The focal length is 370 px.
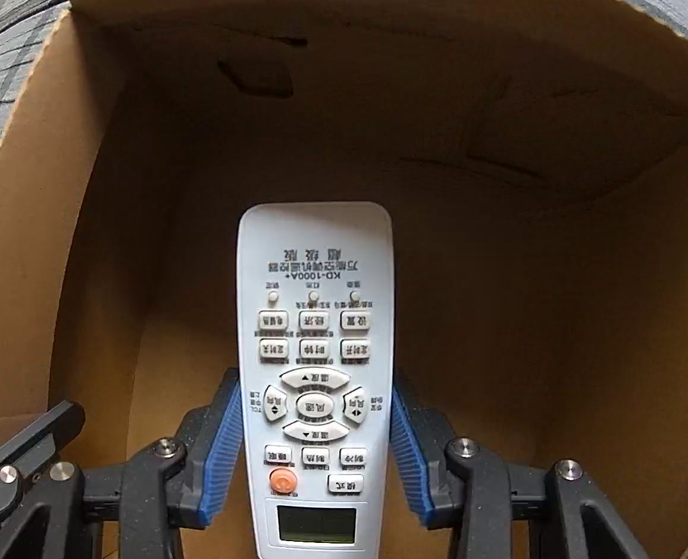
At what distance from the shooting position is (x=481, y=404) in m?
0.150

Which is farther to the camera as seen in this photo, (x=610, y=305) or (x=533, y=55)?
(x=610, y=305)

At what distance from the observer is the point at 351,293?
4.07 inches

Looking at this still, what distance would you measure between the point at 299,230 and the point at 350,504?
0.090 meters

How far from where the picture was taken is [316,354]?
0.102 m

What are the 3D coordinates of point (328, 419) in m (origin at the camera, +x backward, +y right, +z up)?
(-0.104, -0.004, -0.042)

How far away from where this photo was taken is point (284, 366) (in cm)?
10.4

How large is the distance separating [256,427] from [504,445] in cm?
11.5

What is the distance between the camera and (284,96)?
131 mm

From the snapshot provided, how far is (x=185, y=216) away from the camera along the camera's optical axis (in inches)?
6.76

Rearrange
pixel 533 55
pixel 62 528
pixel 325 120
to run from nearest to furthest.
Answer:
pixel 62 528, pixel 533 55, pixel 325 120

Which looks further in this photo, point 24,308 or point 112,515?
point 24,308

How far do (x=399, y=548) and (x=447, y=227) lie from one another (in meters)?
0.160

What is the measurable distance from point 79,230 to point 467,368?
0.169 m

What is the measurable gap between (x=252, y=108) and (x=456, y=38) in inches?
3.79

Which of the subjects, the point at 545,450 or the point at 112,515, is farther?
the point at 545,450

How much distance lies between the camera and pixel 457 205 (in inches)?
6.11

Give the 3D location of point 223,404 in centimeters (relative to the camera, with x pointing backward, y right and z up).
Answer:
(-9.4, -3.3, -3.5)

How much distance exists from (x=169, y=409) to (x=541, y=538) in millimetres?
175

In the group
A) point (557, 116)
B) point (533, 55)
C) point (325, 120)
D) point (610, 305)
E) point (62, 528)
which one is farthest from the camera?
point (325, 120)

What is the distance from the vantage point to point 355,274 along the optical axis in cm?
10.4

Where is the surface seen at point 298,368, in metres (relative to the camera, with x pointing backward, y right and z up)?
(-0.104, -0.013, -0.026)

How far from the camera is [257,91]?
130 mm
